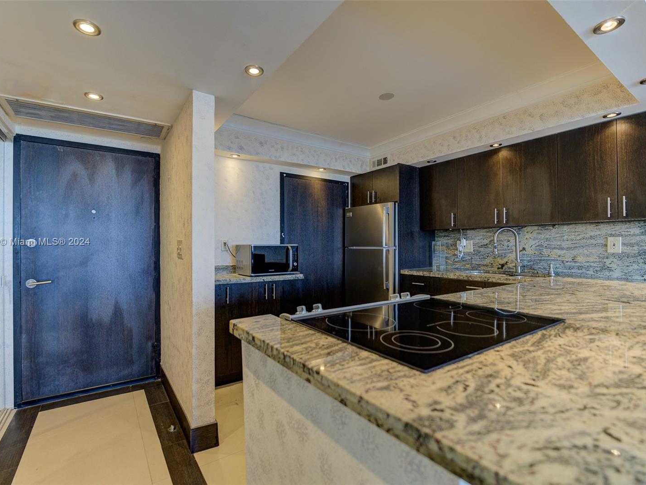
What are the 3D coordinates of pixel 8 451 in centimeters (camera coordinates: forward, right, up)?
(187, -196, -130)

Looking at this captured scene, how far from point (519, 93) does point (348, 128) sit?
1595 mm

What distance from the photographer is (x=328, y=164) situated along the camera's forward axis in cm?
391

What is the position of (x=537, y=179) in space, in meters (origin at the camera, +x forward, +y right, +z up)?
(2.96, 1.94, 0.57)

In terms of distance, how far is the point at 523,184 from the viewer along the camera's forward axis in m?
3.05

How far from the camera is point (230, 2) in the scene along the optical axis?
1.30 meters

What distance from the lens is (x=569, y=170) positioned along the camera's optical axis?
9.05ft

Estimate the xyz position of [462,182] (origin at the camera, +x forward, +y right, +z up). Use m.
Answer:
(3.50, 1.51, 0.65)

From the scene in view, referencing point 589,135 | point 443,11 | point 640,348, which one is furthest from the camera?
point 589,135

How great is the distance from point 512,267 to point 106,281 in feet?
12.9

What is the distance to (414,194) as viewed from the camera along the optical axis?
12.7ft

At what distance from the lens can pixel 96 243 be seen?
2702mm

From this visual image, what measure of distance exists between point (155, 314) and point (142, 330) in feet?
0.58

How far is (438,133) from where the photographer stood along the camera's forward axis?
3.49m

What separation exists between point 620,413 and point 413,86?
266cm

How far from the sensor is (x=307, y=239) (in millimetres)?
3897

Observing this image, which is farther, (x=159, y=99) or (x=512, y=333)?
(x=159, y=99)

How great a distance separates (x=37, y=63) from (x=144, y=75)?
53 centimetres

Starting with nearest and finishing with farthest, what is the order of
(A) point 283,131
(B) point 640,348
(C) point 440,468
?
(C) point 440,468 → (B) point 640,348 → (A) point 283,131

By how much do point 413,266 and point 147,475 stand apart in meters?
3.08

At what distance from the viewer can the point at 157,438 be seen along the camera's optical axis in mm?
2049

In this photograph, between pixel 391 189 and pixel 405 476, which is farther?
pixel 391 189

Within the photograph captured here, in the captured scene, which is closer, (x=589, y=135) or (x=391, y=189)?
(x=589, y=135)
